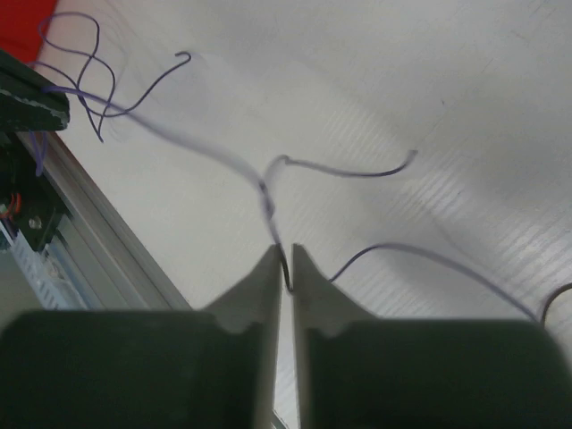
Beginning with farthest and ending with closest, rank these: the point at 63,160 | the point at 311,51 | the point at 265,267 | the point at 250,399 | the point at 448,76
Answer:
the point at 63,160 > the point at 311,51 > the point at 448,76 > the point at 265,267 > the point at 250,399

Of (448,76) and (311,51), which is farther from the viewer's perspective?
(311,51)

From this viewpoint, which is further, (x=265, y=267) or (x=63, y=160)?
(x=63, y=160)

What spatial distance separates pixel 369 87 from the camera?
0.210 meters

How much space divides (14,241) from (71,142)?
0.546ft

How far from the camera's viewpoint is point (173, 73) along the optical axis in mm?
285

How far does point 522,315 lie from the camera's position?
17.4 cm

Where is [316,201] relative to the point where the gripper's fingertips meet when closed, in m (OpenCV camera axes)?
(0.020, -0.026, 0.078)

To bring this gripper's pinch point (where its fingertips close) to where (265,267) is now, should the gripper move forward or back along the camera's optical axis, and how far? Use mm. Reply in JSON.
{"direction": "back", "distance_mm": 32}

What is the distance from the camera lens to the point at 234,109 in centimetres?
25.8

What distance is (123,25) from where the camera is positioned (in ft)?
1.023

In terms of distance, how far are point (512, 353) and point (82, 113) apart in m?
0.403

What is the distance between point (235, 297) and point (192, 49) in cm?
24.7

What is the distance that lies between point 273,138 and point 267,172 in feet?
0.078

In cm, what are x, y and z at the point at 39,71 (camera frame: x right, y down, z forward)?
(-27.3, -15.6, 37.8)

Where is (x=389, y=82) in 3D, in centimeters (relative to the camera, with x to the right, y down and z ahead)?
(5.9, -7.7, 20.5)

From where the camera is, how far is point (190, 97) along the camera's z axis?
277mm

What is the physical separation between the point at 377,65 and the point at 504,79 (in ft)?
0.223

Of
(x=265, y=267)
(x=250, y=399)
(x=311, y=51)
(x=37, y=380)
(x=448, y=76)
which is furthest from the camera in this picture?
(x=311, y=51)

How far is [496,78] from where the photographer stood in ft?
0.589

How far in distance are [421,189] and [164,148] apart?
208 mm

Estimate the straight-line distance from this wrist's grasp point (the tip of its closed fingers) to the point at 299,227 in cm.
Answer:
8.5

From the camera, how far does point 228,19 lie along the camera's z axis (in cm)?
25.9

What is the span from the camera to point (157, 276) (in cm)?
30.4

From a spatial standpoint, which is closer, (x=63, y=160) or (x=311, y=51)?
(x=311, y=51)

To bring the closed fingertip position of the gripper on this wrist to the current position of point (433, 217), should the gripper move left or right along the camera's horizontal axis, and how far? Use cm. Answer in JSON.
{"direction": "right", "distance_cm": 8.2}

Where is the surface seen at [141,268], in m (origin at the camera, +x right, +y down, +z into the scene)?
(-0.134, 0.050, 0.315)
